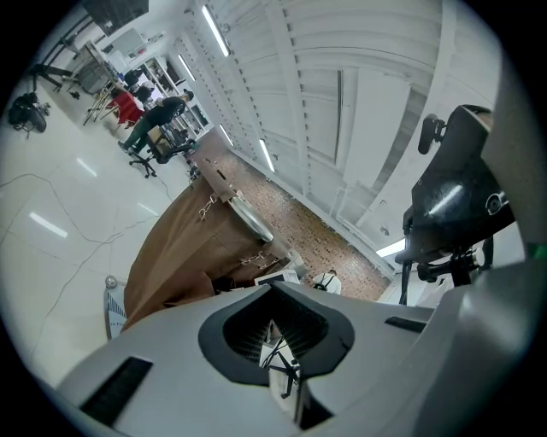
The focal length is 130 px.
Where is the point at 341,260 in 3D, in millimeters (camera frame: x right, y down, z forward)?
(1599, 1076, 2795)

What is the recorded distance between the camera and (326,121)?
1.602 metres

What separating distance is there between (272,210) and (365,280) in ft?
9.792

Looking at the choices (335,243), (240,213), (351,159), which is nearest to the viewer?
(240,213)

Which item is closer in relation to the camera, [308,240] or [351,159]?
[351,159]

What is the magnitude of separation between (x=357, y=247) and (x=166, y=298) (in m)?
3.458

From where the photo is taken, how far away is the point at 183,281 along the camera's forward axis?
0.807 feet

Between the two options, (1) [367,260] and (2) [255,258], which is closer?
(2) [255,258]

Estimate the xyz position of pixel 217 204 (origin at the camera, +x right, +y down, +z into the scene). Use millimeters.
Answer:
(-119, -24, 256)

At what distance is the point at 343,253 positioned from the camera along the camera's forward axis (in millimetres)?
2846

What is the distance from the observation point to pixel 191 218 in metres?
0.296

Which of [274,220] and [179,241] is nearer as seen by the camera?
[179,241]

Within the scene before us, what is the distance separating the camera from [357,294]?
244.2 cm

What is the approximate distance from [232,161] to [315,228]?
3.697m

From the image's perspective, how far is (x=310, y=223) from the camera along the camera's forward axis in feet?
10.648

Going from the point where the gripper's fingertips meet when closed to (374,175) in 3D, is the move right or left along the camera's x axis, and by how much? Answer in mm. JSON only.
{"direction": "right", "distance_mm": 1288}

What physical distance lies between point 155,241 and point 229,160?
476.8 centimetres

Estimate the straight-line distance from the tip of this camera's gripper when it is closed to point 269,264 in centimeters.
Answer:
31.0

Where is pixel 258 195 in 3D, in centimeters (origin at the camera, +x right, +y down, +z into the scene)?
(-47.0, -61.8, 374.3)

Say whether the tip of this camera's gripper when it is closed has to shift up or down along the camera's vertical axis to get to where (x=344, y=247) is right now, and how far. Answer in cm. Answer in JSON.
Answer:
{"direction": "down", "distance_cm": 71.5}

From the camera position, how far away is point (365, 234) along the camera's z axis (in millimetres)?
2612

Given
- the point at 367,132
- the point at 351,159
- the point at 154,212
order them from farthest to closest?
the point at 154,212 > the point at 351,159 > the point at 367,132

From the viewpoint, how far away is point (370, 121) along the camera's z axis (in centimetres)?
95.0

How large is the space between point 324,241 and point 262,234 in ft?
10.126

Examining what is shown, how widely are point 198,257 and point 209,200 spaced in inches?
5.10

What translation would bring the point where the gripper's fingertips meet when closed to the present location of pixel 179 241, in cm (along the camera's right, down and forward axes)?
(-23.9, 1.0, 16.1)

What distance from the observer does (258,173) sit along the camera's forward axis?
4.050 m
